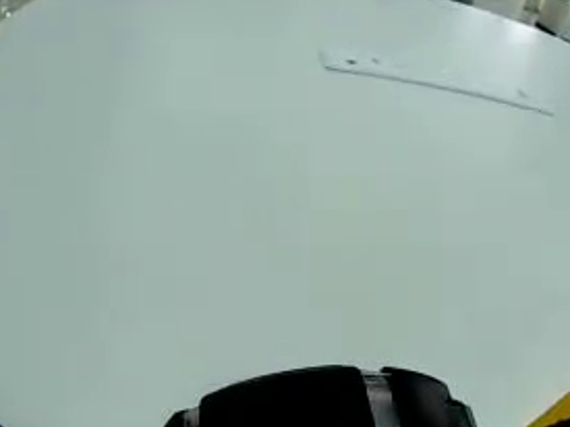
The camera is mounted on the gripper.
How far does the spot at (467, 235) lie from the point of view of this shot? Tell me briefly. It's roughly 26.2 cm from the lens.
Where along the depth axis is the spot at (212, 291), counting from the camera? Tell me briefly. Depth: 20.6 cm.
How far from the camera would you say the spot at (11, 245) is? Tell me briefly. Depth: 21.0 cm.
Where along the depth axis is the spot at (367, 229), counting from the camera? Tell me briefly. Somewhere near 25.3 cm.
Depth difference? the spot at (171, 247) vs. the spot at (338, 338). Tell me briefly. About 2.9 cm further away.
